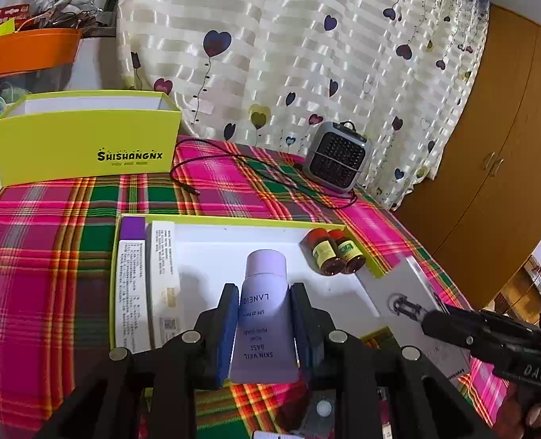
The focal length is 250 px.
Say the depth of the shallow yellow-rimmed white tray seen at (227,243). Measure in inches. 10.2 inches
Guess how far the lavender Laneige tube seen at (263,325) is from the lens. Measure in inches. 3.9 inches
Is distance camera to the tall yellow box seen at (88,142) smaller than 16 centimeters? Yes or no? no
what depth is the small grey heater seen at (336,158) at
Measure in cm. 47.3 centimeters
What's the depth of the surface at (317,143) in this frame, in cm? 47.4 centimeters
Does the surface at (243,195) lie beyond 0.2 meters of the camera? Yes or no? yes
